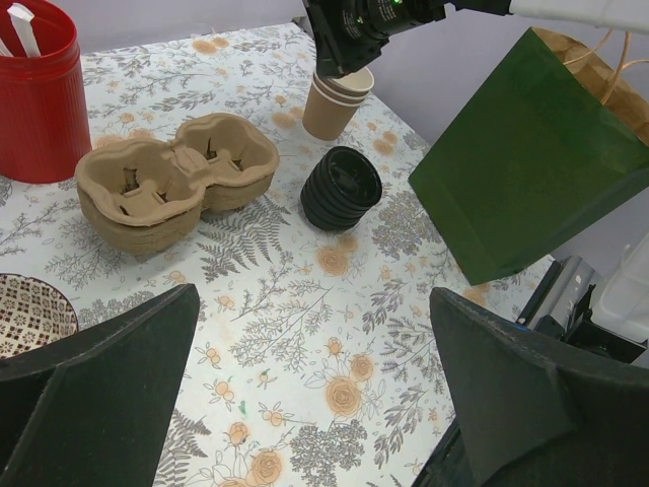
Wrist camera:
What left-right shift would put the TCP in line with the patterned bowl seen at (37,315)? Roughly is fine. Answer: left 24 cm
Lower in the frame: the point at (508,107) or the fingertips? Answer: the fingertips
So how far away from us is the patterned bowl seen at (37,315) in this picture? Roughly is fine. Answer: 34 cm
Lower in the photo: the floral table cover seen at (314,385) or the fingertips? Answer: the floral table cover seen at (314,385)
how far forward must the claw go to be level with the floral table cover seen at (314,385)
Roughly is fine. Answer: 7 cm
